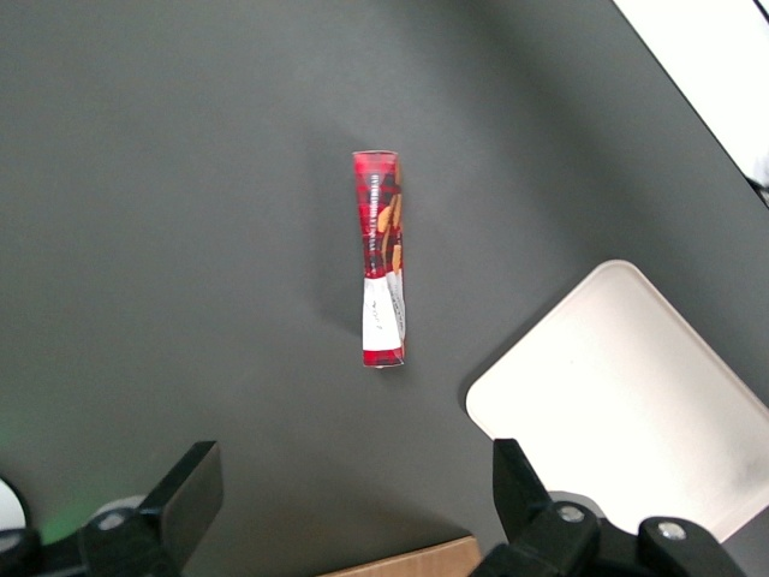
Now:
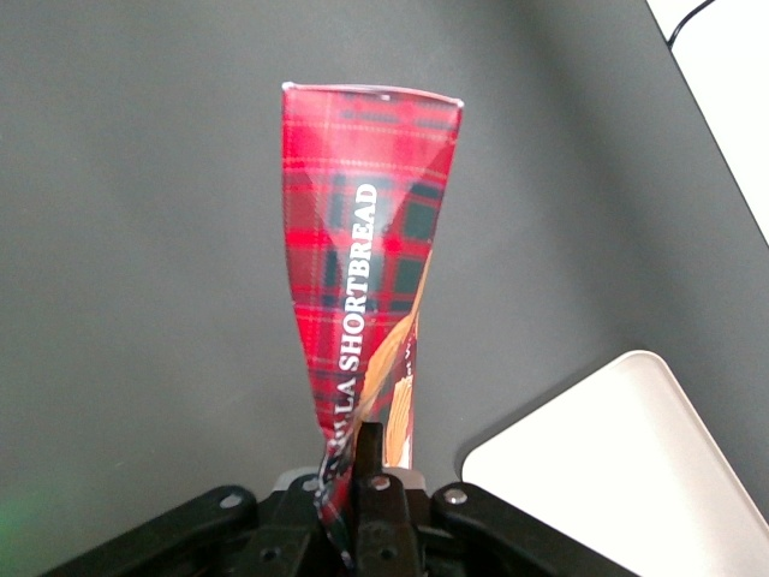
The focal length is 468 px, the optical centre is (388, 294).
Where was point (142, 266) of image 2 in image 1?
[138, 269]
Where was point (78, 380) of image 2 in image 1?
[102, 384]
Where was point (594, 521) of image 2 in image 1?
[597, 428]
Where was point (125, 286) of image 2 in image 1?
[126, 290]
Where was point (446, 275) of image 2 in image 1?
[417, 225]
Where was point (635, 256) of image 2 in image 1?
[591, 173]
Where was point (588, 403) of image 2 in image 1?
[571, 319]
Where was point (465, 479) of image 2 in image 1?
[469, 412]
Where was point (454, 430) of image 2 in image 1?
[452, 368]
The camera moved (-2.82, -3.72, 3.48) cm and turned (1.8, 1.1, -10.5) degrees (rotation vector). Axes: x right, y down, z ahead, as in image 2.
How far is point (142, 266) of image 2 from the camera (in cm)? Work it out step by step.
In image 1: (138, 269)
Lens distortion: small
Corrected for the turn = (138, 269) rotated by (-1.8, -1.1, 10.5) degrees = (135, 237)
Disparity in y = 237 - 266 = -29 px
Pixels from centre = 237 - 294 = -57 px
Depth = (focal length · move down - pixels from centre · move ahead) / disparity = (468 · (-3.72) - (-57) · 3.48) / (-29) = (-1740.96 - (-198.36)) / (-29) = -1542.6 / (-29) = 53.2 cm
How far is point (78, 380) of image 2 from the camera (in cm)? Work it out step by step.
In image 1: (102, 384)
Lens distortion: small
Corrected for the turn = (102, 384) rotated by (-1.8, -1.1, 10.5) degrees = (75, 345)
Disparity in y = 345 - 380 = -35 px
Pixels from centre = 345 - 294 = 51 px
Depth = (focal length · move down - pixels from centre · move ahead) / disparity = (468 · (-3.72) - 51 · 3.48) / (-35) = (-1740.96 - 177.48) / (-35) = -1918.44 / (-35) = 54.8 cm
